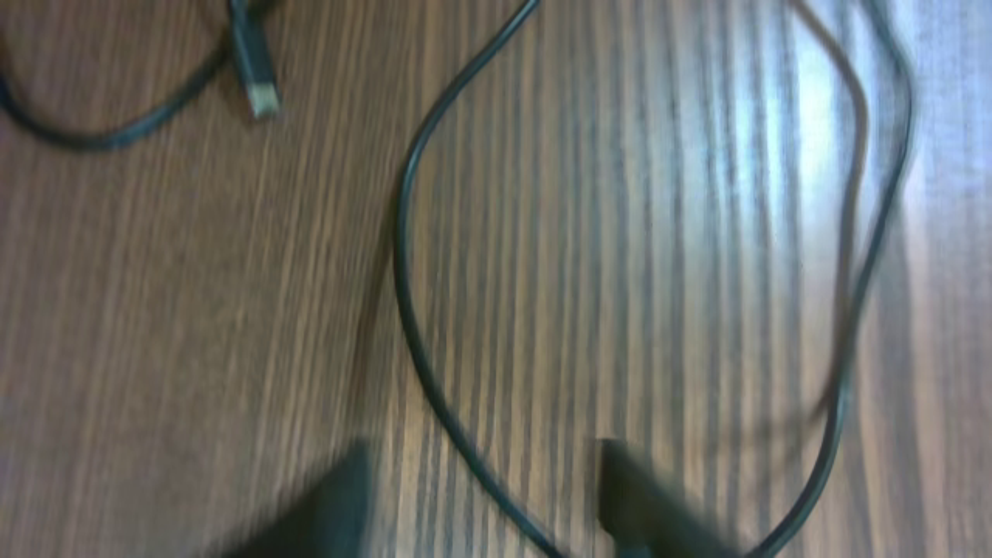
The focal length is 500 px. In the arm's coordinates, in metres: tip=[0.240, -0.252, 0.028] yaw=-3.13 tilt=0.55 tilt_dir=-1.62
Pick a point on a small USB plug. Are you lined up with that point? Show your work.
Small USB plug: at (253, 59)
Where the gripper would land: (485, 426)
Error right in the image ≈ -0.066 m
Error up in the image ≈ 0.099 m
Image right, in the arm's axes = (cos(yaw), sin(yaw)) = (cos(-3.13), sin(-3.13)) = (-1.000, -0.012)
Image up, in the arm's axes = (-sin(yaw), cos(yaw)) = (0.012, -1.000)
Move = error right × image right + error up × image up = -0.066 × (-1.000, -0.012) + 0.099 × (0.012, -1.000) = (0.067, -0.098) m
Target = tip + move = (0.240, -0.252) + (0.067, -0.098) = (0.307, -0.350) m
Distance to move = √(0.067² + (-0.098)²) = 0.119 m
Lined up (within 0.02 m)? 0.119 ≥ 0.02, so no
